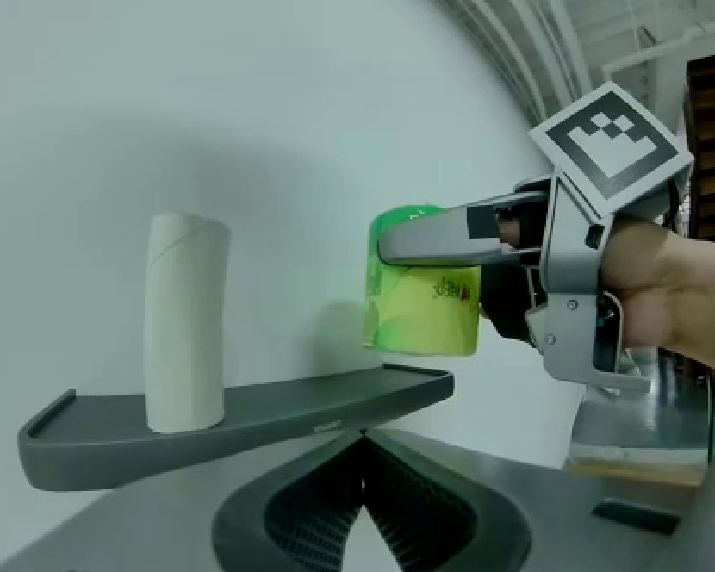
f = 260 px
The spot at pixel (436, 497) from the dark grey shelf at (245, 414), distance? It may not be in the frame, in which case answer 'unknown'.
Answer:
~9.9 cm
